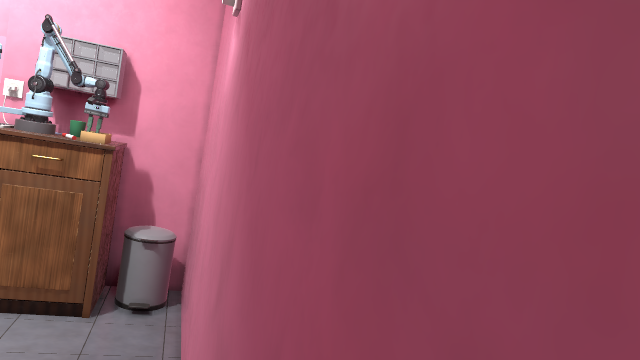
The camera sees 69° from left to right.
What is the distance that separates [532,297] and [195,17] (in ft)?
8.59

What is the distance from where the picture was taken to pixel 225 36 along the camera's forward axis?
2159 millimetres

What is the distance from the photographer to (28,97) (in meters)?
2.04

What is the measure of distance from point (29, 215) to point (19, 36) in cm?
93.8

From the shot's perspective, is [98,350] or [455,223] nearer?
[455,223]

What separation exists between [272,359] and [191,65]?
7.463 feet

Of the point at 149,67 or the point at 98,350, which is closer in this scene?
the point at 98,350

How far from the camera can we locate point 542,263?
0.16 m

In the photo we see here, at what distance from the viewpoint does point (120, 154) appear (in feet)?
7.63

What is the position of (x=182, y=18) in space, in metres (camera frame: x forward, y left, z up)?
(2.485, 0.732, 0.860)

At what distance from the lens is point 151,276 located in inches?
88.98

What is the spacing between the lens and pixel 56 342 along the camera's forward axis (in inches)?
71.83

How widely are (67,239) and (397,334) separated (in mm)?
2117

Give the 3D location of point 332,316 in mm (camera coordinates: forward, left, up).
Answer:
(348, -9, -102)

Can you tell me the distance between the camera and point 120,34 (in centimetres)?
241.0

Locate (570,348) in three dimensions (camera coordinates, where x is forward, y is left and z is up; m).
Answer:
(0.147, -0.079, -0.053)

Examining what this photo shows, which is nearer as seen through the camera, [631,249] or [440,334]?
[631,249]

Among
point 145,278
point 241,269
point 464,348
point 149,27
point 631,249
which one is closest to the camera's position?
point 631,249

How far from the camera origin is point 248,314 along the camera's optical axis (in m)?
0.66

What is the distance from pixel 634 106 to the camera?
0.14 m

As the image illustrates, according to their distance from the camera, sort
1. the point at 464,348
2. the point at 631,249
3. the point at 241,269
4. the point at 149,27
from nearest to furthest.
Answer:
the point at 631,249 → the point at 464,348 → the point at 241,269 → the point at 149,27

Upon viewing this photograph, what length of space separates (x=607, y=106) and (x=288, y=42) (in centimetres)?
56.8

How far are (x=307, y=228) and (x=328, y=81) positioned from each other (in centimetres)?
14.2
